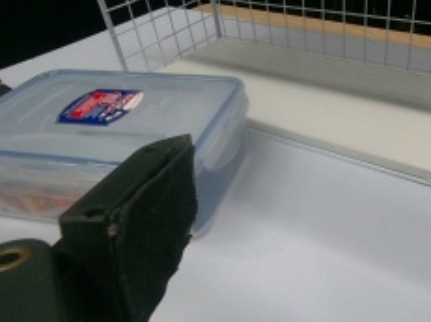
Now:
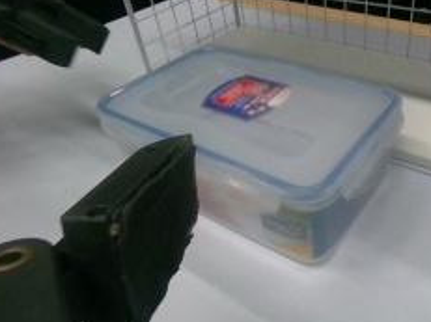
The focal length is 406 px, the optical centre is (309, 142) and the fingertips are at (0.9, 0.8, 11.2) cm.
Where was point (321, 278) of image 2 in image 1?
[303, 279]
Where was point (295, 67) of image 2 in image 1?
[275, 78]
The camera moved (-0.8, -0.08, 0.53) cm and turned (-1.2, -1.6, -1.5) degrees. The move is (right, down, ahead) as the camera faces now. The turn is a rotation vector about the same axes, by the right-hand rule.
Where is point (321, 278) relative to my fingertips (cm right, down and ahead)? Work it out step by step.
Same point in image 1: (303, 279)
Lens distortion: small, but the point shifts too little to triangulate reliably
Depth by eye ≈ 24.4 cm
Right of the camera = (x - centre x) · depth / focal length = (321 - 309) · 24.4 / 406 = 0.7 cm
Down from the camera = (y - centre y) · depth / focal length = (278 - 142) · 24.4 / 406 = 8.2 cm
From the fingertips = (right, down, depth) - fingertips = (0.7, 8.2, 24.4) - (0.9, 0.8, 11.2) = (-0.2, 7.4, 13.2) cm
Would closing now pinch that exact spot? no
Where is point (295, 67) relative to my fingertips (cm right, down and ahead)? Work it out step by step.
Same point in image 1: (275, 78)
Lens distortion: small
Corrected for the turn = (275, 78) rotated by (1.2, 1.6, 1.5) degrees = (288, 69)
Shift in x = 288 - 295 = -7 px, too small to triangulate
Depth by eye ≈ 31.3 cm
Right of the camera = (x - centre x) · depth / focal length = (295 - 309) · 31.3 / 406 = -1.1 cm
Down from the camera = (y - centre y) · depth / focal length = (67 - 142) · 31.3 / 406 = -5.8 cm
From the fingertips = (right, down, depth) - fingertips = (-1.1, -5.8, 31.3) - (0.9, 0.8, 11.2) = (-2.0, -6.6, 20.1) cm
Would closing now pinch that exact spot? no
